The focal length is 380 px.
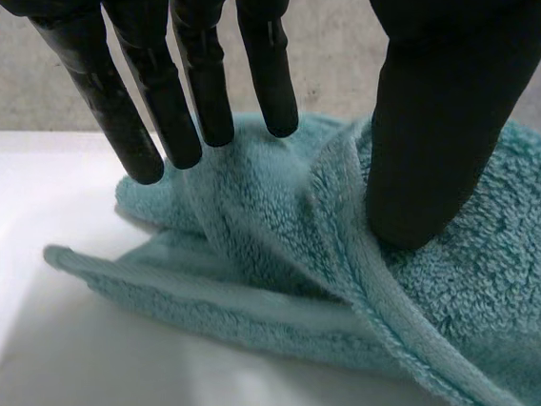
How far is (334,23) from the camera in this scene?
0.658 metres

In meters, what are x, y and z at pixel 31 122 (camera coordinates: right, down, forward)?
(-0.365, -0.123, 0.559)

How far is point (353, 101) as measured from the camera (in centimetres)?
72.4

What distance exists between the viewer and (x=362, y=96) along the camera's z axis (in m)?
0.726

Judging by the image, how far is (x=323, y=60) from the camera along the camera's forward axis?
0.676 meters

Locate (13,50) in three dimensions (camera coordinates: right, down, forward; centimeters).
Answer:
(-36.6, -21.9, 52.1)

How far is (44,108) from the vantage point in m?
0.558

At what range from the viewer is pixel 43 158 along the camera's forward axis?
0.471 meters

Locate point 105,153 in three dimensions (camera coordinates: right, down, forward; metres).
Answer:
(-0.227, -0.067, 0.506)

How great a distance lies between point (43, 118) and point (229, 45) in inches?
12.35

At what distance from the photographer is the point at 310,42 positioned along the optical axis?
25.86 inches

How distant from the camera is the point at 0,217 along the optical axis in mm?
353

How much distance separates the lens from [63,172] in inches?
17.55

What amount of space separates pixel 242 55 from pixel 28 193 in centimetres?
39.5

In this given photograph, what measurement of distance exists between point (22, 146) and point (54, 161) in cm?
7.2
